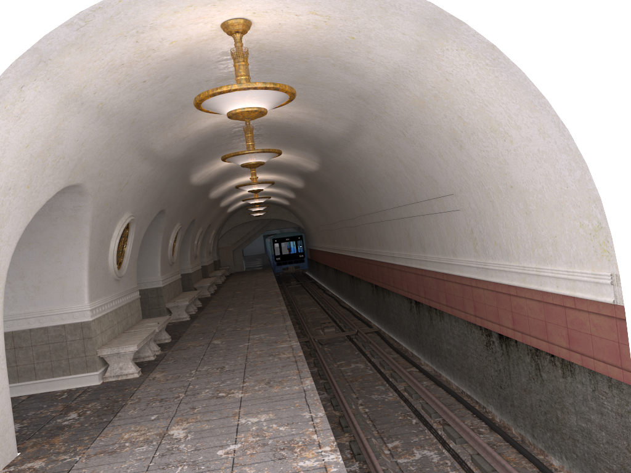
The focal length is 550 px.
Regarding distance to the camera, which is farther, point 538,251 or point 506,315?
point 506,315

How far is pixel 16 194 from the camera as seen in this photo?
5.37m

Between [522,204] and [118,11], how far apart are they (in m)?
4.30

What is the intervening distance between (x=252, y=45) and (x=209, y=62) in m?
0.61

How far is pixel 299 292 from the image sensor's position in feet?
94.9

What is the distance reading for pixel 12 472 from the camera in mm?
5100

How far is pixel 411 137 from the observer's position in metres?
7.54

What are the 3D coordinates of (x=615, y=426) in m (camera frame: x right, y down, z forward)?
(2.74, 1.74, 5.00)

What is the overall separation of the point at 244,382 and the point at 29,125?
415 centimetres

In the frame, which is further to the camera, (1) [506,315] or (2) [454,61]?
(1) [506,315]

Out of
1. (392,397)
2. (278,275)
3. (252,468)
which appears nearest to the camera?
(252,468)

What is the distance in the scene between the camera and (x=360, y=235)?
51.8ft

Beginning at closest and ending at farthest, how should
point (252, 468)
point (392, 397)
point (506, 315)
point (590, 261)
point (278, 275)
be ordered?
point (252, 468) < point (590, 261) < point (506, 315) < point (392, 397) < point (278, 275)

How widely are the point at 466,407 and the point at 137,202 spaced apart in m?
6.70

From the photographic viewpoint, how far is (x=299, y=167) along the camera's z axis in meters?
15.2

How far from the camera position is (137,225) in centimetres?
1091

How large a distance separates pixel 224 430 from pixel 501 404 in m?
4.02

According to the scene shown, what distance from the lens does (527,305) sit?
6188 mm

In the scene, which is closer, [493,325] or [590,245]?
[590,245]

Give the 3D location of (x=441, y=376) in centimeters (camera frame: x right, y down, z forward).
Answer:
(228, 254, 990)

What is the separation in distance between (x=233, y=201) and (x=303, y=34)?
19858 mm

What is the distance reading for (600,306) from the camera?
190 inches

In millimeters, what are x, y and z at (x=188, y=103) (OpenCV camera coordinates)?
(-1764, -1850, 7613)
